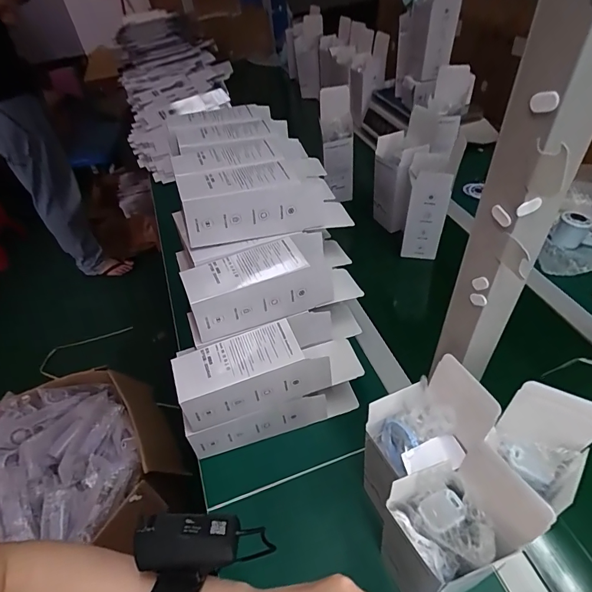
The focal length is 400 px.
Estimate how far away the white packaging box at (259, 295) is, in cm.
57.1
